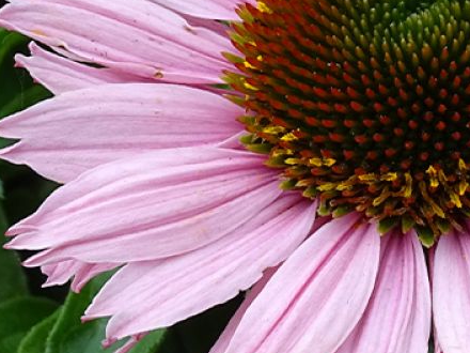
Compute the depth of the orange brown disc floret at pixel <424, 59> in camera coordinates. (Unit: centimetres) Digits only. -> 21.9
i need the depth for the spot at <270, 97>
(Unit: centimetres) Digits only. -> 22.1
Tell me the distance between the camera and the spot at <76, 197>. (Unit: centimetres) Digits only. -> 20.6
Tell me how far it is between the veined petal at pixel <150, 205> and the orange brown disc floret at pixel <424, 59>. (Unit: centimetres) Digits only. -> 3.0
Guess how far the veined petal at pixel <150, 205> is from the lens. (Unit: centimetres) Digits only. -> 20.6
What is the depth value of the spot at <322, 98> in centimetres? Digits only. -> 22.0
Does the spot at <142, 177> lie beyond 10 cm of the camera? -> Yes.
